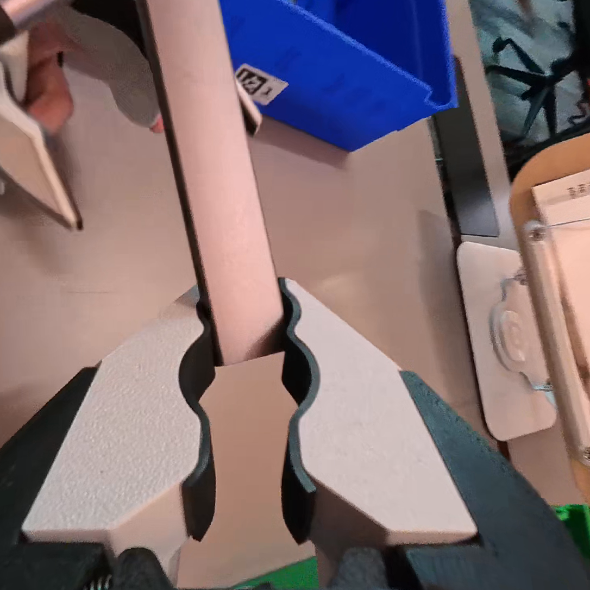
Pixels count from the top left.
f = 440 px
**Question:** Along the viewing direction, how far away is the point at (x=337, y=117)?
(A) 41.6 inches (B) 29.7 inches (C) 15.1 inches (D) 21.1 inches
**Answer:** C

**Question:** What's the camera depth reading for the point at (x=328, y=295)?
(A) 8.2 inches (B) 15.1 inches
**Answer:** B

**Question:** How much distance separates the camera from the point at (x=164, y=352)?
(A) 7.7 inches (B) 5.4 inches (C) 2.6 inches (D) 3.7 inches
**Answer:** D

